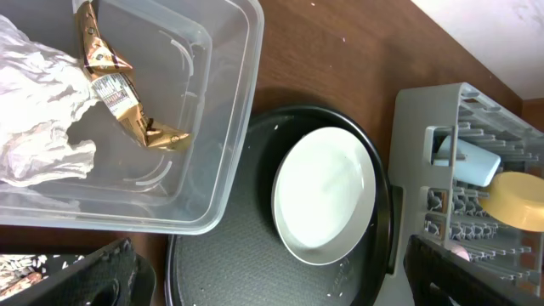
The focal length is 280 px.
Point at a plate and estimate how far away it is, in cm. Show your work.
Location: (327, 191)
Opposite edges: (323, 127), (323, 264)
Span in the image = 264 - 127 = 137 px
Real span ≈ 18.6 cm
Depth = focal length * real span / span in the image = 280 * 18.6 / 137 = 38.0 cm
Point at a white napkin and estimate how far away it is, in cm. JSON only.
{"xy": [38, 119], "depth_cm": 19.9}
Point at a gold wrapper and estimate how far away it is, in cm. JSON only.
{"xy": [115, 85], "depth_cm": 21.8}
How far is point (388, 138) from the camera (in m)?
0.487
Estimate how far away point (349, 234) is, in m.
0.415
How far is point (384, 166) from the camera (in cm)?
44.2
